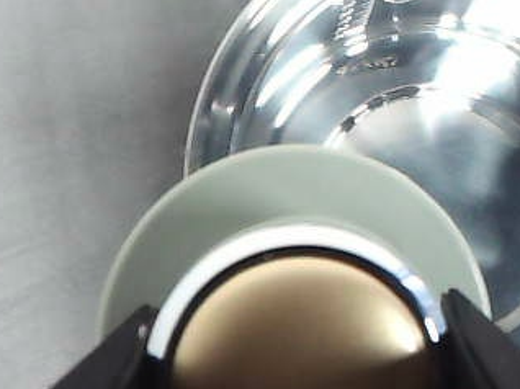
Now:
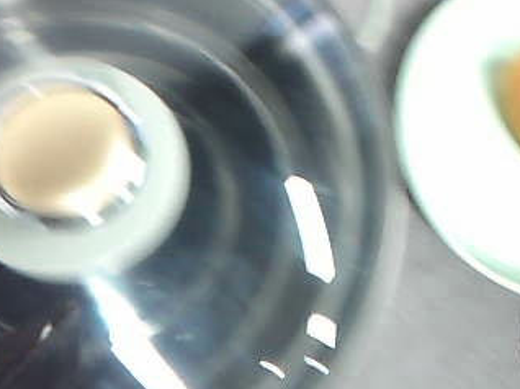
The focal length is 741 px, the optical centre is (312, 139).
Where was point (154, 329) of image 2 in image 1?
hidden
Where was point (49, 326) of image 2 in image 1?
on the gripper
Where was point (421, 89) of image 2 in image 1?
out of view
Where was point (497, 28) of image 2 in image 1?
out of view
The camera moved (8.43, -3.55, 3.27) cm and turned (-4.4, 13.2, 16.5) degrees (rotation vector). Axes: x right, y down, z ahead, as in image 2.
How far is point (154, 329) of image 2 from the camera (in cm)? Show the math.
In image 1: hidden, so can't triangulate
Depth by eye ≈ 36.3 cm
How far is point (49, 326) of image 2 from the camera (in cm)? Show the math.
In image 1: it moves with the camera, so can't triangulate
Depth by eye ≈ 11.4 cm
